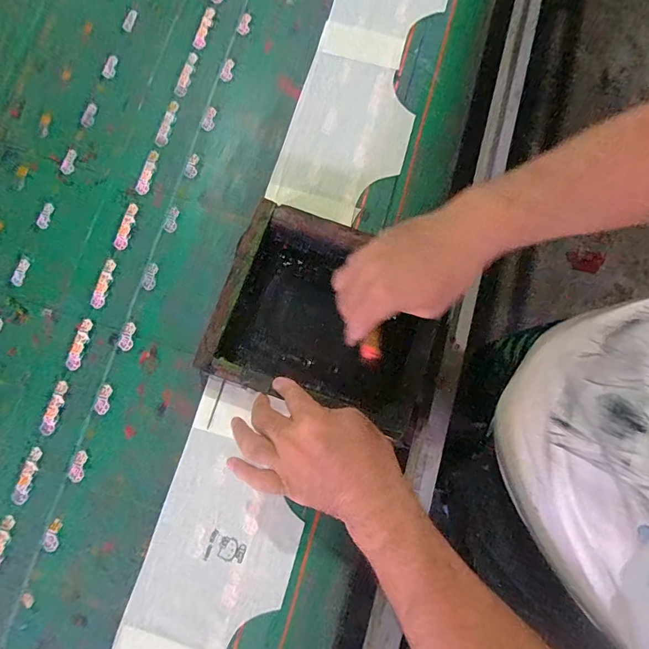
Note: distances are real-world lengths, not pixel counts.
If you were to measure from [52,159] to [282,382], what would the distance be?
42.4cm

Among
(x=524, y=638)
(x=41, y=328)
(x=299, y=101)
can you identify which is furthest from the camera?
(x=299, y=101)

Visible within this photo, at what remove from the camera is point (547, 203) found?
323mm

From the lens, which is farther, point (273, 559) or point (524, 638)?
point (273, 559)

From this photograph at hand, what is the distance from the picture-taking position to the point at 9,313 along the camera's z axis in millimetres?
507

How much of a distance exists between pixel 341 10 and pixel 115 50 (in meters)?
0.314

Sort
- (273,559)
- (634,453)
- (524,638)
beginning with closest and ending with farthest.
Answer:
1. (634,453)
2. (524,638)
3. (273,559)

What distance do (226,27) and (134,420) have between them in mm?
536

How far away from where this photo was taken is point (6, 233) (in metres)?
0.523

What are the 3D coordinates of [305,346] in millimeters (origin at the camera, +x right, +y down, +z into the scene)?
(-22, 26, 495)

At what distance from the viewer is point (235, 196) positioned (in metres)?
0.537

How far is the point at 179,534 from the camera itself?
0.458 meters

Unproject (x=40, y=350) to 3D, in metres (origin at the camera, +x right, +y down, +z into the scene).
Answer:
(-0.335, 0.031, 0.499)

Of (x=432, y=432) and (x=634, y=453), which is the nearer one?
(x=634, y=453)

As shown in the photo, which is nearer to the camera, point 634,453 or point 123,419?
point 634,453

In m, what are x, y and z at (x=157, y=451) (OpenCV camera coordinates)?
(-0.189, 0.143, 0.478)

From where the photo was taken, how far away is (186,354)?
1.634 ft

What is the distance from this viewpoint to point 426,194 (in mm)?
549

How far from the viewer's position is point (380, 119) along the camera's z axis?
0.558m

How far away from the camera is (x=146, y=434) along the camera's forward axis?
48.1 centimetres

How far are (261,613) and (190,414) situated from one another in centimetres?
22.5

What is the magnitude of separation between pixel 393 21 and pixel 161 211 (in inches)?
16.27

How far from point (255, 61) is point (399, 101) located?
0.666 feet
